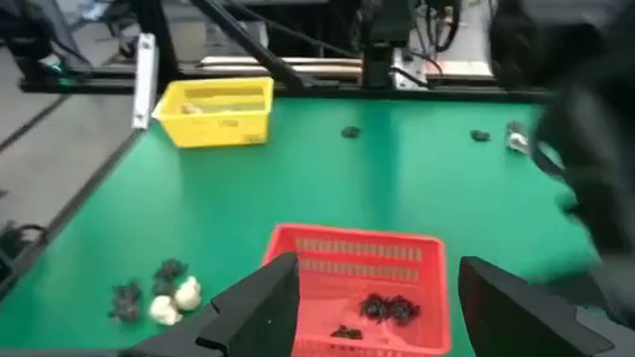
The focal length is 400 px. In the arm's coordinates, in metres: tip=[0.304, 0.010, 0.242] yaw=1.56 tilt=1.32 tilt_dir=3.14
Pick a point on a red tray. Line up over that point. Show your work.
Red tray: pixel (366, 257)
Going straight down, the gripper lands: below the picture
Gap right in the picture: about 0.005 m
Gap up in the picture: about 0.201 m
Picture right, in the arm's axes = (cos(yaw), sin(yaw)) = (cos(1.56), sin(1.56)) = (0.011, 1.000)
Picture up, in the arm's axes = (-sin(yaw), cos(yaw)) = (-1.000, 0.011)
Move = gap right * picture right + gap up * picture up = 0.005 * (0.011, 1.000) + 0.201 * (-1.000, 0.011) = (-0.201, 0.007) m
Goal = tip + move = (0.304, 0.010) + (-0.201, 0.007) = (0.103, 0.017) m
Distance to move = sqrt((-0.201)^2 + 0.007^2) = 0.201 m
Already lined up (within 0.02 m)? 0.201 >= 0.02, so no
